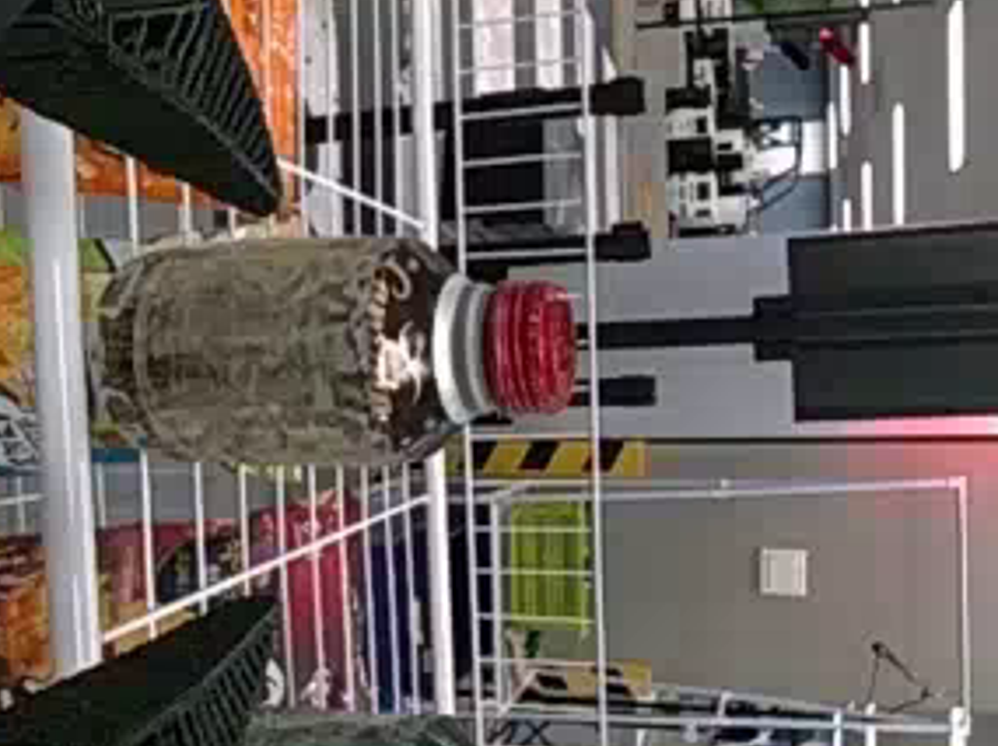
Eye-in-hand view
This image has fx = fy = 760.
what is distance of the red-capped bottle to the camera
A: 9.4 centimeters
B: 19.1 centimeters
B

I'd like the real length of the red-capped bottle, please.
A: 2.9 centimeters
B: 27.8 centimeters
C: 13.1 centimeters
D: 6.2 centimeters
C

Tell me how wide the red-capped bottle is.
A: 11.9 centimeters
B: 3.1 centimeters
C: 6.0 centimeters
C

